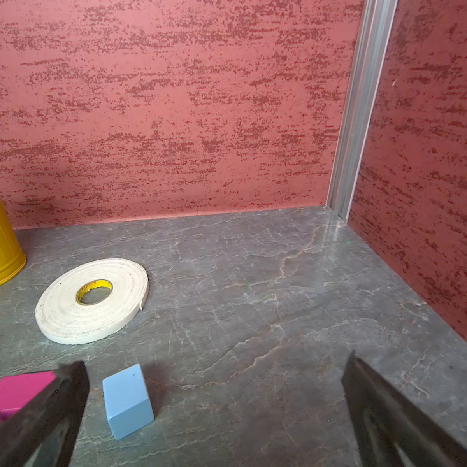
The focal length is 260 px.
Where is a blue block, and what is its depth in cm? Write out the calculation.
Location: (130, 414)
Endpoints: (105, 408), (148, 396)
Apparent size = √((148 - 105)² + (408 - 396)²) = 45 px
Actual size ≈ 3.1 cm
Distance = focal length · actual size / apparent size = 260 · 3.1 / 45 = 17.9 cm
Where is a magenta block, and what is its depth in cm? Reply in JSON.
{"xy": [18, 388], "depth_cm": 21.6}
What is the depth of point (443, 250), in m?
0.320
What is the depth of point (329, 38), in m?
0.401
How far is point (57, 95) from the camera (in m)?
0.391
